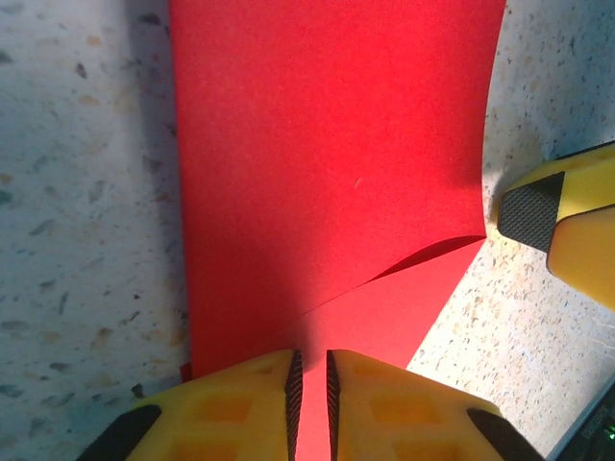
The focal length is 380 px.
- If I'm looking through this camera, how far away is the surface at [373, 392]? Measure in centimetres.
- Around 6.8 centimeters
- Which is the more distant of the surface at [501, 103] and the surface at [252, 173]?
- The surface at [501, 103]
- what depth is the part-folded paper at [327, 144] at
Measure in centimetres.
- Around 8.1 centimeters
